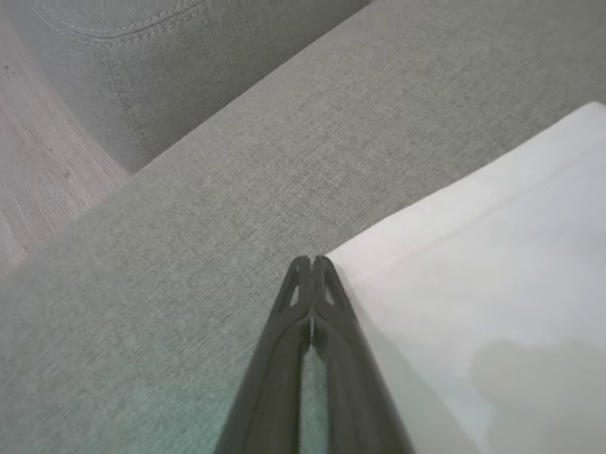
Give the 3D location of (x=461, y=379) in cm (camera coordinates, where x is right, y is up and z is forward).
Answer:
(4.9, -4.7, 9.1)

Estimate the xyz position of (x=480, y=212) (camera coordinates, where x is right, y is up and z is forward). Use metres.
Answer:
(0.065, 0.005, 0.111)

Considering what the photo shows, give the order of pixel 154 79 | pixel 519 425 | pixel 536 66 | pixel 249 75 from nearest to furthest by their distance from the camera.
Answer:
pixel 519 425, pixel 536 66, pixel 154 79, pixel 249 75

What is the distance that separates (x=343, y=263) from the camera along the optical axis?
0.362ft

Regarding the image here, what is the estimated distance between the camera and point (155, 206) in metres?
0.133

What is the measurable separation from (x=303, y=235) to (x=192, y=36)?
20.0cm

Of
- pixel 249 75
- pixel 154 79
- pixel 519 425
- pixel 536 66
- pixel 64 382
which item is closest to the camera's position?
pixel 519 425

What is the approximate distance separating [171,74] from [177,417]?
23.3 centimetres

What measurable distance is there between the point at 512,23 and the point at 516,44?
0.050 feet

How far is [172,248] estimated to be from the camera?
0.404 feet

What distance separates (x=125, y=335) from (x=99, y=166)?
22.36 inches

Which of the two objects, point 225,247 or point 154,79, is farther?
point 154,79

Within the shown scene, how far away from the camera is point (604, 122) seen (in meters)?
0.117

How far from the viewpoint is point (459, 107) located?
130 mm

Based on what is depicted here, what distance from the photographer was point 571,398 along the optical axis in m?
0.084

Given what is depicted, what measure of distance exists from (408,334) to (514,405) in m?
0.036

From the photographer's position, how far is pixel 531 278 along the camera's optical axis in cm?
9.9

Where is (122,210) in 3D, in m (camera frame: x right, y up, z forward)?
(-0.078, 0.007, 0.134)

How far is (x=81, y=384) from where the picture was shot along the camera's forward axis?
0.106 meters

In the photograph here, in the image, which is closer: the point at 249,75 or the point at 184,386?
the point at 184,386

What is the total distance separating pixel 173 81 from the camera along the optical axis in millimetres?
240

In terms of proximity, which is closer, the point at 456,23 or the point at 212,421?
the point at 212,421

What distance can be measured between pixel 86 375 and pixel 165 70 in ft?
0.702
